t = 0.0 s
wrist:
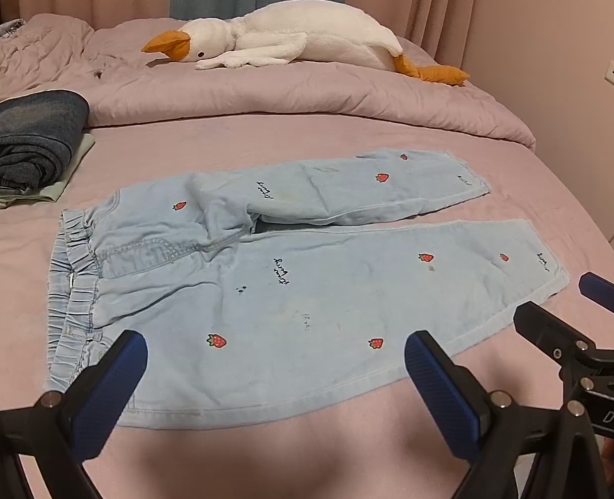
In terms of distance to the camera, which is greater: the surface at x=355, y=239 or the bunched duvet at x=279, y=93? The bunched duvet at x=279, y=93.
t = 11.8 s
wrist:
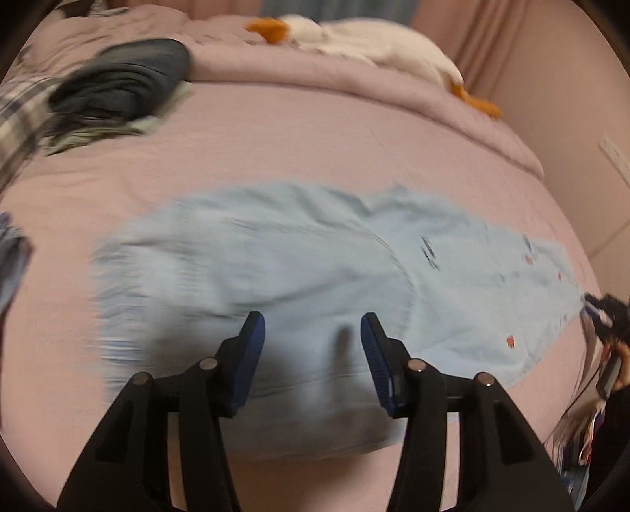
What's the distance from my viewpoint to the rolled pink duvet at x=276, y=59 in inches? 13.2 inches.
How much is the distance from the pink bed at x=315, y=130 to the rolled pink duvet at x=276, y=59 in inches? 8.7 inches.
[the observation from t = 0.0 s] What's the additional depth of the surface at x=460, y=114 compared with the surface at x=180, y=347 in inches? 15.8 inches.
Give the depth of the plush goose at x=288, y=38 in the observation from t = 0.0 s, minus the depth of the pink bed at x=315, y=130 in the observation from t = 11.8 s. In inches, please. 12.3 inches.
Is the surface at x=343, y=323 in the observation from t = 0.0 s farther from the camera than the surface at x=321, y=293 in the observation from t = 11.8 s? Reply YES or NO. YES.
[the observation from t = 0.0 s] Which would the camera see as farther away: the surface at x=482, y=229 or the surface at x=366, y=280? The surface at x=482, y=229.
